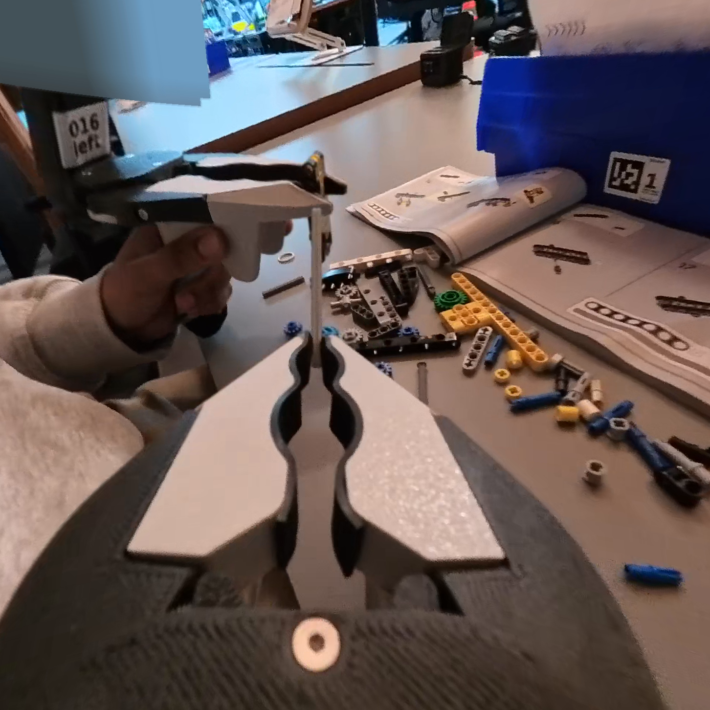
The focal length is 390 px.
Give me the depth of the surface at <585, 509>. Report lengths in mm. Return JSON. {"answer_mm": 168}
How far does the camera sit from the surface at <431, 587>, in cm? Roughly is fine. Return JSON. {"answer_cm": 6}
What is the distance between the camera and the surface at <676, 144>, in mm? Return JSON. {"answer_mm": 271}
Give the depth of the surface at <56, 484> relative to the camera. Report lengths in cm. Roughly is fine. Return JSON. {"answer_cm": 16}
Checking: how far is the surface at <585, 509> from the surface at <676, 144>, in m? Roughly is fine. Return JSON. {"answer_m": 0.24}
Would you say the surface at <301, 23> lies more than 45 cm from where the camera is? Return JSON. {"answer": true}
